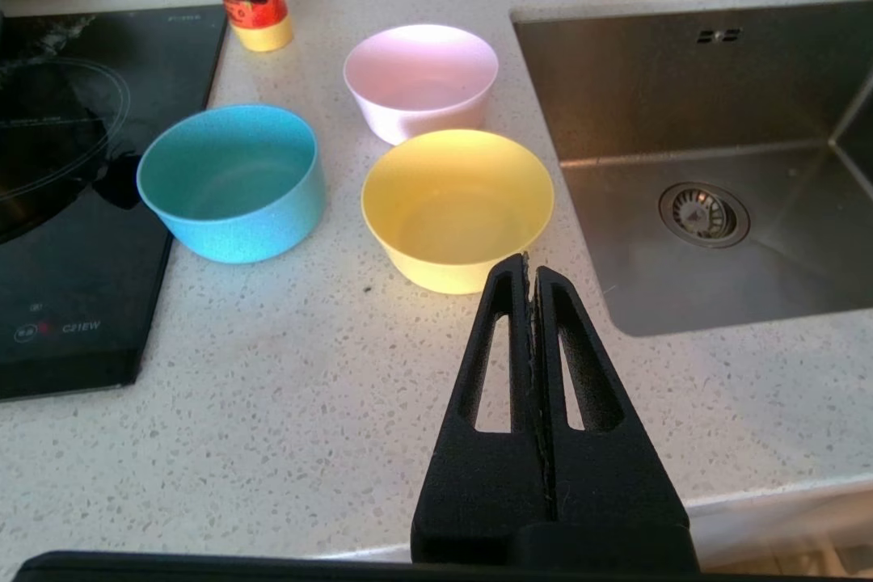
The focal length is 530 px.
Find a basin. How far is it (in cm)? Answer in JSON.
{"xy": [769, 132], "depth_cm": 73.4}
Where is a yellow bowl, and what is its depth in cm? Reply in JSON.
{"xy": [457, 192], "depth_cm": 37.9}
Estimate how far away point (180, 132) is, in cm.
35.5
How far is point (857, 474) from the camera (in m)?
0.274
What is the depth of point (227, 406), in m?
0.298
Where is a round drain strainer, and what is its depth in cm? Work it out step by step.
Location: (704, 215)
Endpoints: (660, 204), (747, 226)
Span in the image = sqrt((747 - 660)^2 + (226 - 204)^2) = 90 px
Actual span: about 11.2 cm
Depth = focal length * actual span / span in the image = 530 * 11.2 / 90 = 66.0 cm
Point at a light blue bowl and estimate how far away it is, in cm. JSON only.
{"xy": [230, 180], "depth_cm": 38.4}
